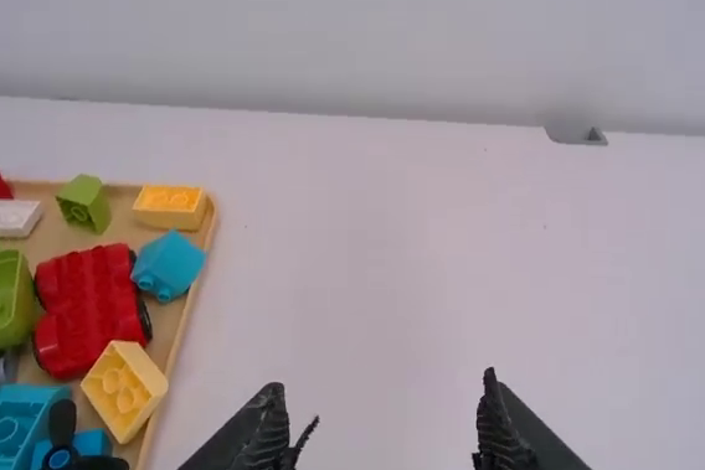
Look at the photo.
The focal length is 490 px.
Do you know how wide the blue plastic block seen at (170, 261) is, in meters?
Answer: 0.042 m
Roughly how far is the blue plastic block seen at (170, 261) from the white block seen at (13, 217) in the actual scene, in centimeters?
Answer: 14.8 cm
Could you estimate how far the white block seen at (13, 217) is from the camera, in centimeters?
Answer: 36.7 cm
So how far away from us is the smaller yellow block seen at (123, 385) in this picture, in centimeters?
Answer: 26.6 cm
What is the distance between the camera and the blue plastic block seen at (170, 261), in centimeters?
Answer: 32.7 cm
